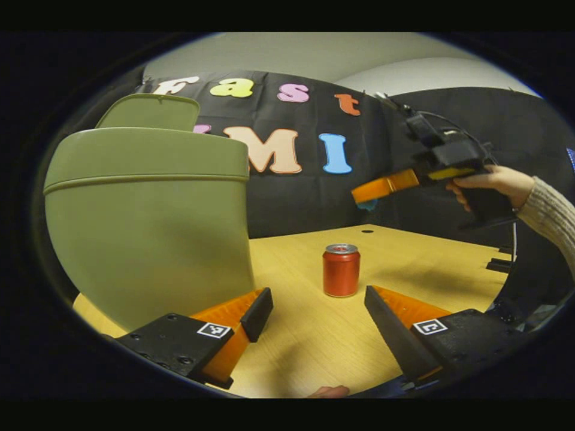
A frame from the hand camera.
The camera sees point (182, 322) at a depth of 74 millimeters.
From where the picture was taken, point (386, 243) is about 622 millimeters away.
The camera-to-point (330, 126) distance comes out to 894 millimeters.
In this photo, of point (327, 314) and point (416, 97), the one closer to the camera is point (327, 314).
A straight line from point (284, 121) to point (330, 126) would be 262 millimeters long.
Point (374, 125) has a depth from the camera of 993 millimeters.
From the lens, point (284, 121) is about 814 millimeters away.
